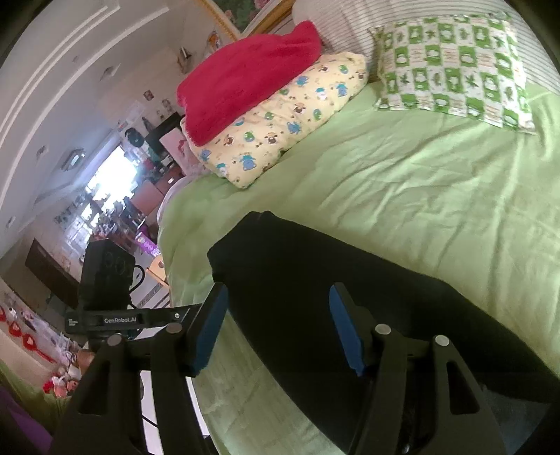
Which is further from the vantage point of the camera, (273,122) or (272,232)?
(273,122)

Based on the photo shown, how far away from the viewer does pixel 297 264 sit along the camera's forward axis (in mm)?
223

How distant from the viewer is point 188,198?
530 millimetres

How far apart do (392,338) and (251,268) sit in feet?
0.640

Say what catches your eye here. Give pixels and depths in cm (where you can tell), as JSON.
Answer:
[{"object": "red blanket", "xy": [244, 77], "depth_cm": 40.1}, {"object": "yellow patterned pillow", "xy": [280, 122], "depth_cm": 44.5}, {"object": "pants", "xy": [315, 280], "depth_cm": 20.3}, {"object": "green-and-white checked pillow", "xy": [455, 63]}]

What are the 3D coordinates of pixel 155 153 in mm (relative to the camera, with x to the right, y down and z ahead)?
(-1503, -942, 2219)

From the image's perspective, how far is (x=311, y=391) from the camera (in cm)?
14.1

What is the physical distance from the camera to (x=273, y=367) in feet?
0.561

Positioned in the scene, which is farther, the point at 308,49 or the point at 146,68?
the point at 146,68

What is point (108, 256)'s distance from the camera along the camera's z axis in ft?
0.612

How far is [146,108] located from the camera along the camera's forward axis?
6.750 feet

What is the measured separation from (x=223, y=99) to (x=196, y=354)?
488mm

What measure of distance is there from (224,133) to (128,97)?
2.699 meters

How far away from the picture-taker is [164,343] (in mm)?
64

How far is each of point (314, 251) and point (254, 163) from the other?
0.297m

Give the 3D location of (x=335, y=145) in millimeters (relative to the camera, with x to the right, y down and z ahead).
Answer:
(112, -165, 388)

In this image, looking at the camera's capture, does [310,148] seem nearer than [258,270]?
No

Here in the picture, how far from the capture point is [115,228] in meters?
3.495
